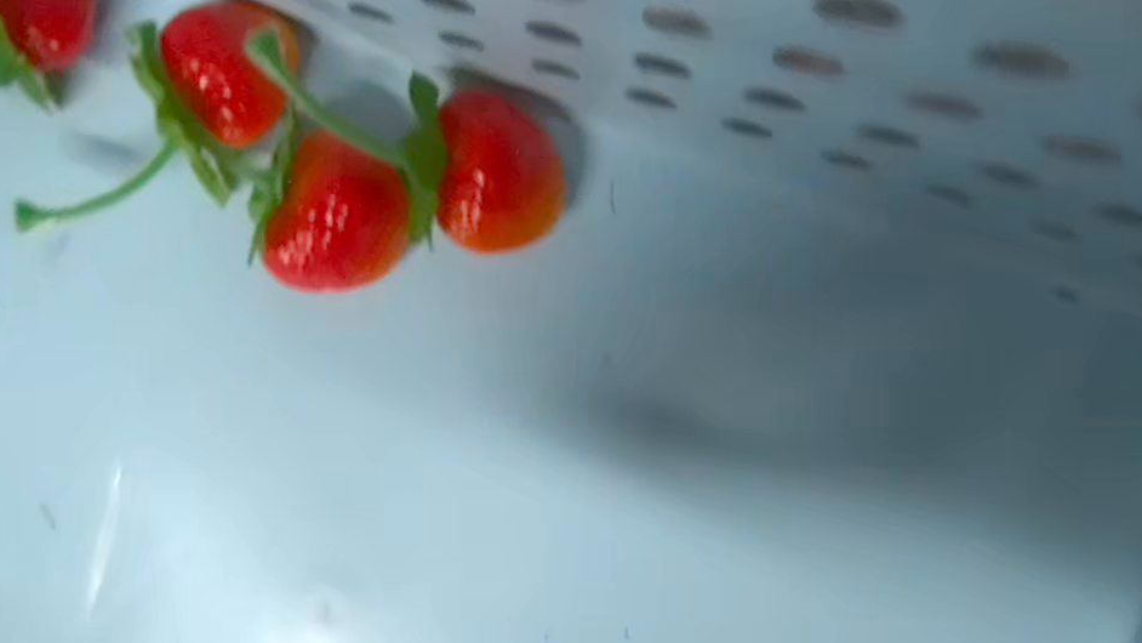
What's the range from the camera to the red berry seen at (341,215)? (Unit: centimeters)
13.7 centimeters

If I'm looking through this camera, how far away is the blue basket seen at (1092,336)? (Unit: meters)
0.137 meters

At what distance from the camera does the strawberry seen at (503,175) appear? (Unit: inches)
5.3 inches

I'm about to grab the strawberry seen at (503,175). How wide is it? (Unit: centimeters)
2.1 centimeters

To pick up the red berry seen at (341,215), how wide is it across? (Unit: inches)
0.9 inches

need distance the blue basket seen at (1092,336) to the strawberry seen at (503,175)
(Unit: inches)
4.0 inches

